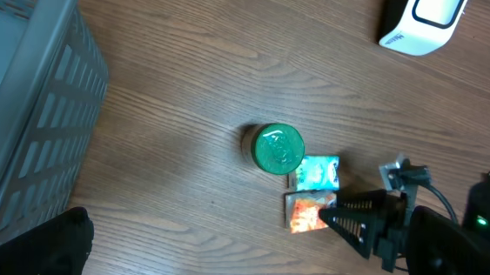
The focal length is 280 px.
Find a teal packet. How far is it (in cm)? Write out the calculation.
Pixel: (312, 176)
Edges: (313, 156), (313, 189)
Size in the image = 189 - 156 = 33 px
True size ≈ 4.8 cm
Depth = focal length * true size / size in the image = 280 * 4.8 / 33 = 40.7 cm
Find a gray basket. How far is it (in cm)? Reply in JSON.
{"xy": [30, 78], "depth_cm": 13.3}
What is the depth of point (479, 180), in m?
0.50
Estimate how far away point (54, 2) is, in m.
0.14
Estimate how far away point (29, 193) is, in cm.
21.5
